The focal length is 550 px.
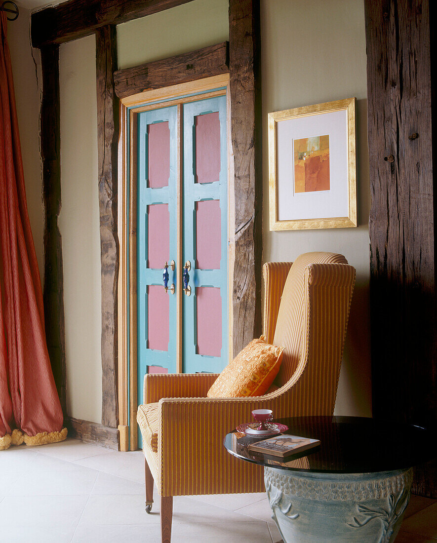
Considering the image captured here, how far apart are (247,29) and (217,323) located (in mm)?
1577

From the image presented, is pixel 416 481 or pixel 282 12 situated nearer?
pixel 416 481

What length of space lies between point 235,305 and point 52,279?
153cm

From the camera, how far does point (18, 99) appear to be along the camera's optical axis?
3.72 m

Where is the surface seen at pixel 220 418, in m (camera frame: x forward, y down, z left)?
(1.90, 0.51, -0.01)

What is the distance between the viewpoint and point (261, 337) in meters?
2.48

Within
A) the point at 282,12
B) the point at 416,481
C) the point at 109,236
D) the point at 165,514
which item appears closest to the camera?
the point at 165,514

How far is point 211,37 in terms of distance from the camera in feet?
9.93

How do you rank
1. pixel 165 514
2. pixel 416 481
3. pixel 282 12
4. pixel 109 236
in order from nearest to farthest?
pixel 165 514, pixel 416 481, pixel 282 12, pixel 109 236

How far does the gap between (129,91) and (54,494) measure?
2305 mm

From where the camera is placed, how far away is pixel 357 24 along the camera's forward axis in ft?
8.27

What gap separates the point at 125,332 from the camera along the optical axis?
3451 millimetres

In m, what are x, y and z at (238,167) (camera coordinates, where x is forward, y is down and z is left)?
(2.88, -0.55, -0.11)

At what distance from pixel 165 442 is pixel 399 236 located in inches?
51.7

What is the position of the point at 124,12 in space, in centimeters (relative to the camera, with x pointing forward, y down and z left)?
(327, -154, 56)

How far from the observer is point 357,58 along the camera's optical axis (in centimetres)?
252

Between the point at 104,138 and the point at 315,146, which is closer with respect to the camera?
the point at 315,146

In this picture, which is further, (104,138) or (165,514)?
(104,138)

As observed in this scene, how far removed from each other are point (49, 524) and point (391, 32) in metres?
2.57

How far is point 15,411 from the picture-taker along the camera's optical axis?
11.6 ft

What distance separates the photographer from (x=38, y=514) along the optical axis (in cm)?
241

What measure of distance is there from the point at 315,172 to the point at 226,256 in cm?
70

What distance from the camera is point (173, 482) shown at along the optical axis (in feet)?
6.28
